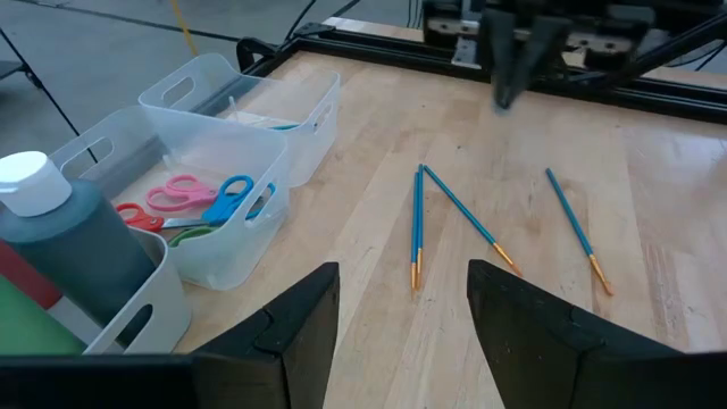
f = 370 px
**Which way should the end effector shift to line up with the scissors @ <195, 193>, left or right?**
Left

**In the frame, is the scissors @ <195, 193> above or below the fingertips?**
Above

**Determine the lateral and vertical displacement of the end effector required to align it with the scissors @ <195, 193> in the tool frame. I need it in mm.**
192 mm left; 63 mm down

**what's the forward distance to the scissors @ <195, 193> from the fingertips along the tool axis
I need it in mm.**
274 mm

